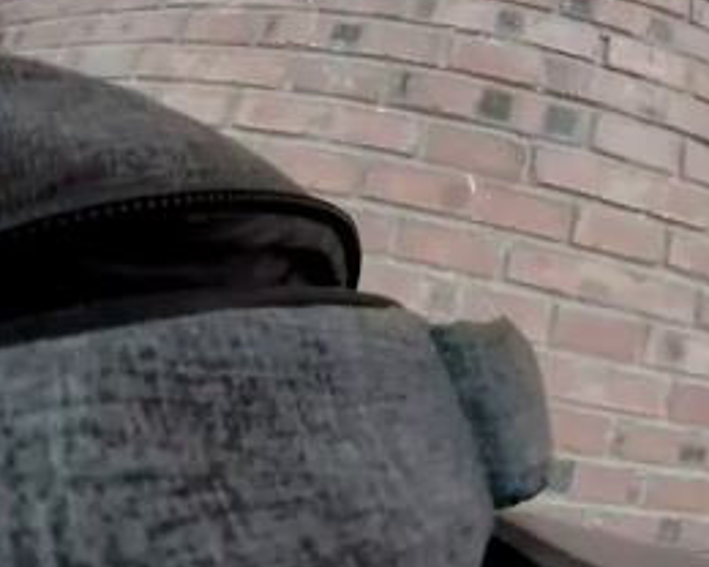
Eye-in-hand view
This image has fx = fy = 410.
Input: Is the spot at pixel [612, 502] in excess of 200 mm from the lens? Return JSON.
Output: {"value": true}
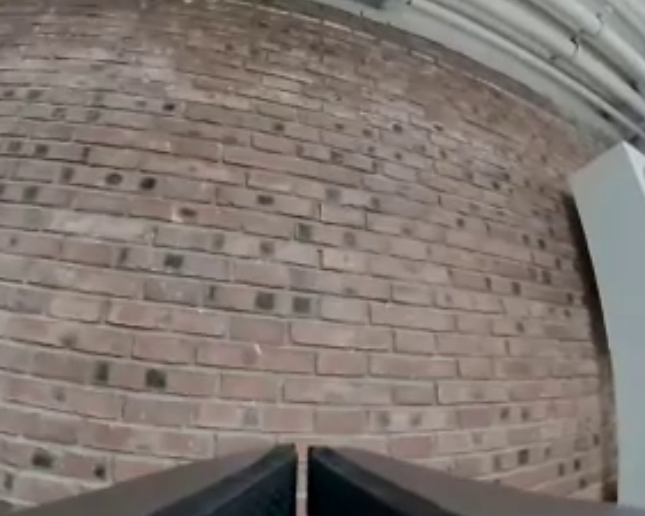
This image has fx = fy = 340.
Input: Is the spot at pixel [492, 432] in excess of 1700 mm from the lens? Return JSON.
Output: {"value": false}
